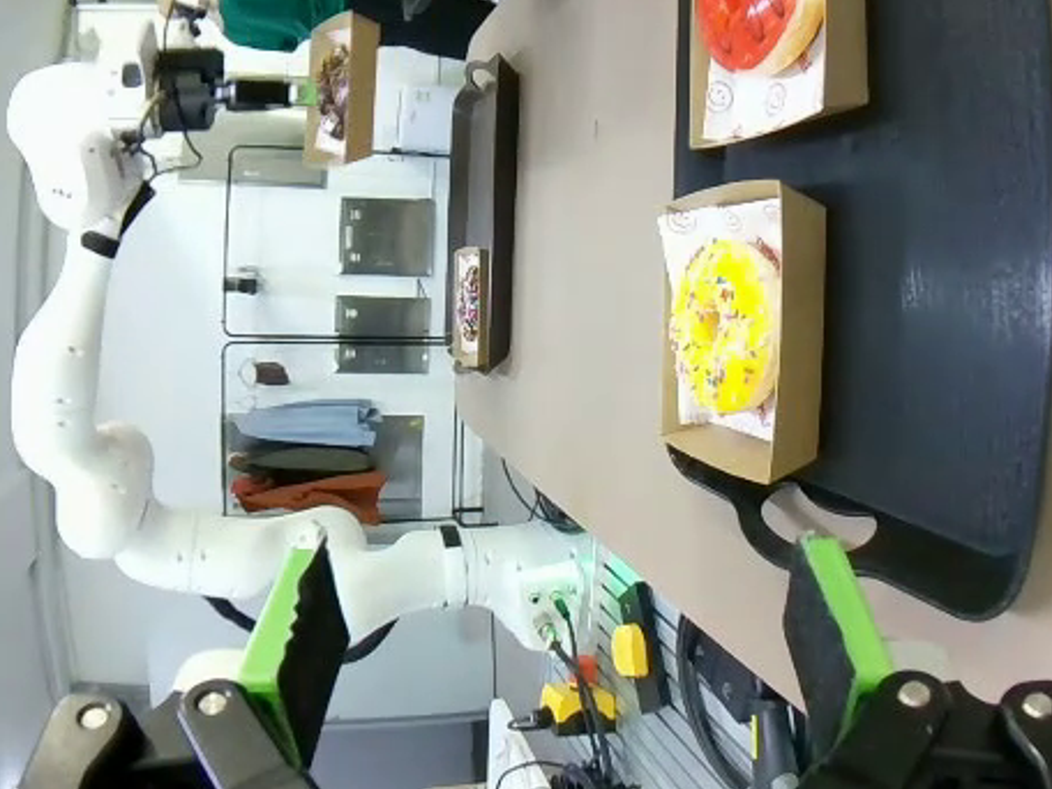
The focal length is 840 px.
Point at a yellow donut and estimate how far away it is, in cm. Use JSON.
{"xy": [723, 307], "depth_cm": 41.8}
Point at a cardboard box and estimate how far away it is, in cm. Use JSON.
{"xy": [760, 460], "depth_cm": 39.2}
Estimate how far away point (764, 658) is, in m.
0.432
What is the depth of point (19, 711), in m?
3.006
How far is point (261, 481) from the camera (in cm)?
405.4
